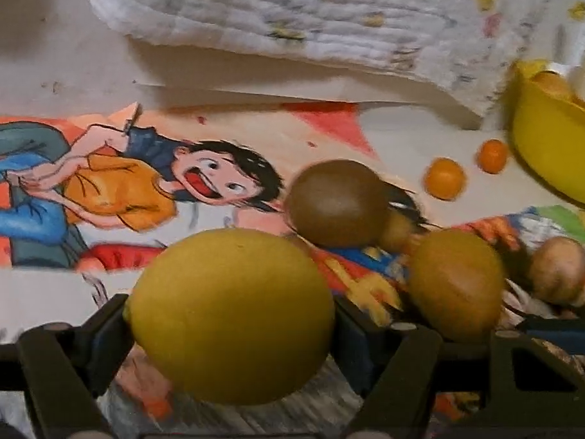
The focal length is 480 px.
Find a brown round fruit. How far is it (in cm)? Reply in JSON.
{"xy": [337, 203], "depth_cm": 28.1}
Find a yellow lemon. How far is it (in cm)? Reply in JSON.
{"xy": [233, 310], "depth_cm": 12.5}
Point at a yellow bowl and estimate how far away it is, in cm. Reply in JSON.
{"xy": [580, 153], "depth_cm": 38.1}
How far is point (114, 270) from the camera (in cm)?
24.8
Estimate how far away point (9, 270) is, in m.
0.223
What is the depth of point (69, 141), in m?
0.332
